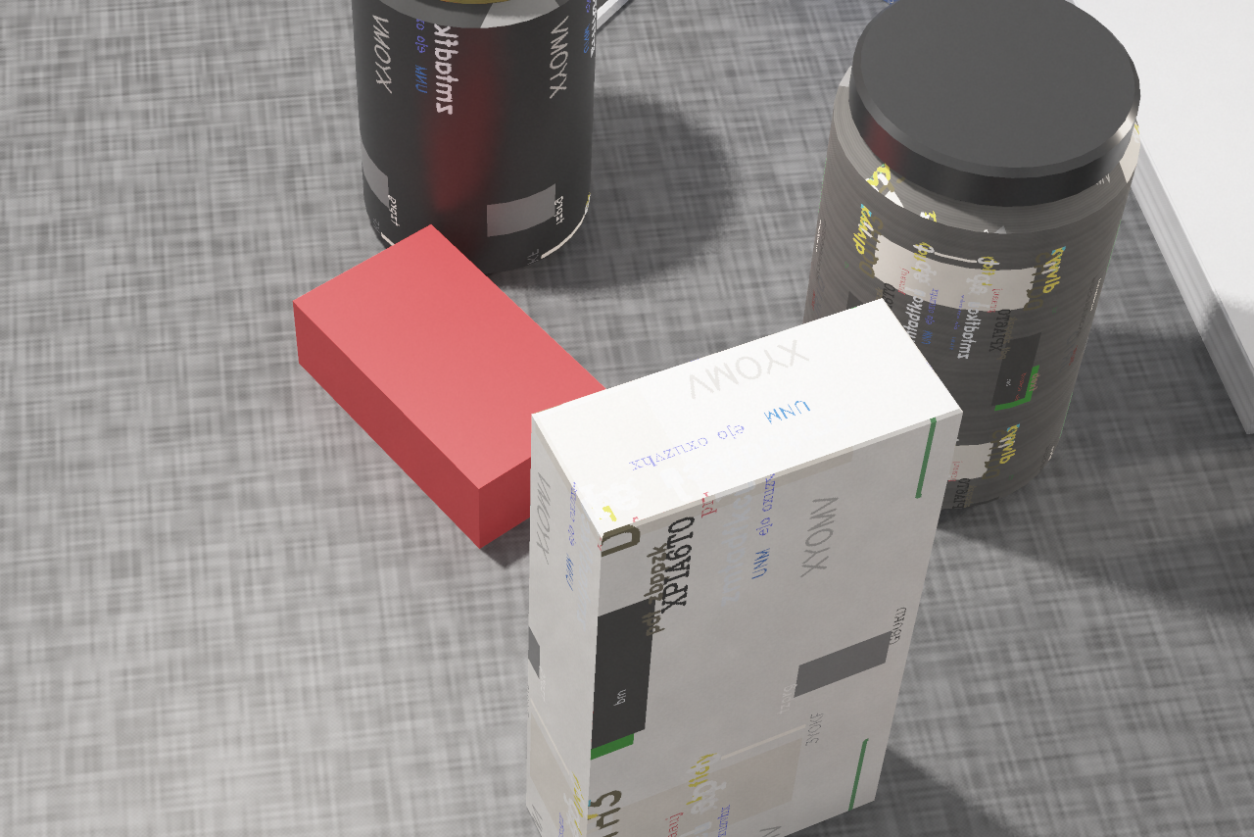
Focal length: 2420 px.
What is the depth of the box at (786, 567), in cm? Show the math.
Physical size ≈ 10.1 cm
Edges: (529, 564), (926, 570)
Size in the image = √((926 − 529)² + (570 − 564)²) = 397 px
Distance from the camera = focal length × physical size ÷ size in the image = 2420 × 10.1 ÷ 397 = 61.6 cm
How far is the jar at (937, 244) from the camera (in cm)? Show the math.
Physical size ≈ 8.5 cm
Edges: (816, 227), (1106, 269)
Size in the image = √((1106 − 816)² + (269 − 227)²) = 293 px
Distance from the camera = focal length × physical size ÷ size in the image = 2420 × 8.5 ÷ 293 = 70.2 cm
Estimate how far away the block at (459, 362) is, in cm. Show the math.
Physical size ≈ 6.2 cm
Edges: (377, 442), (517, 306)
Size in the image = √((517 − 377)² + (442 − 306)²) = 195 px
Distance from the camera = focal length × physical size ÷ size in the image = 2420 × 6.2 ÷ 195 = 76.9 cm
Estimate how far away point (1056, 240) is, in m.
0.673
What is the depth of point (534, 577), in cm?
60.4
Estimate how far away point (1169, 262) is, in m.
0.840
